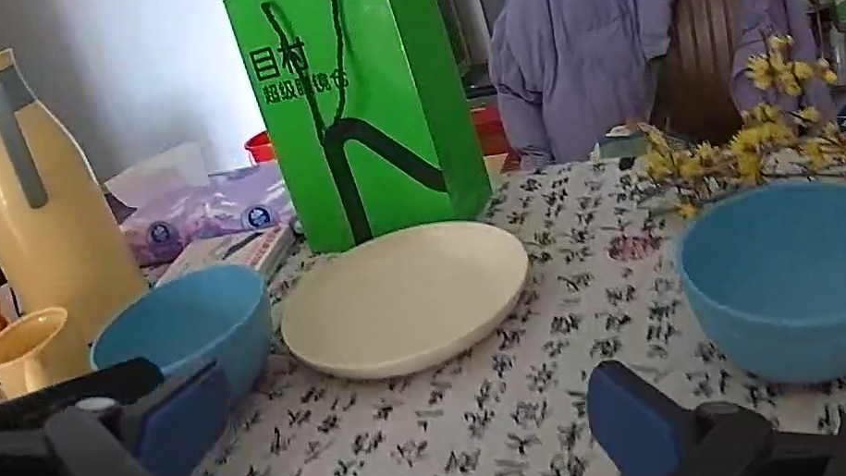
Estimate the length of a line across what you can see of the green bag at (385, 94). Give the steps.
True size ~ 18.7 cm
Edges: (268, 131), (458, 72)
Size in the image = sqrt((458 - 268)**2 + (131 - 72)**2) = 199 px
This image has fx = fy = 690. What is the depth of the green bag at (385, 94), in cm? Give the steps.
Depth = focal length * true size / size in the image = 690 * 18.7 / 199 = 64.8 cm
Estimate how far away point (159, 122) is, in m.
3.511
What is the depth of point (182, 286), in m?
0.549
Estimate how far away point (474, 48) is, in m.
4.133
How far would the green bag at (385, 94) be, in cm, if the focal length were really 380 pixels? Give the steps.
Depth = focal length * true size / size in the image = 380 * 18.7 / 199 = 35.7 cm
